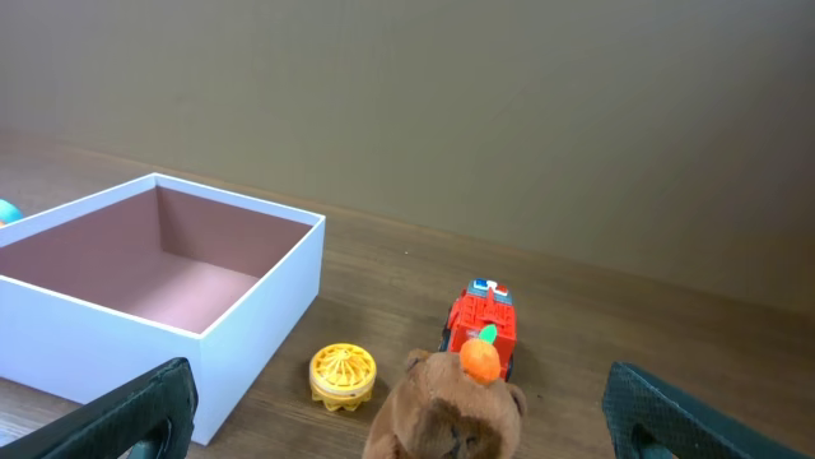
### Reading the scene right to left like a line of text, which comes first, the red toy truck or the yellow disc?
the red toy truck

### Were this image turned on its side clockwise, would the yellow disc be shown below or above the red toy truck?
above

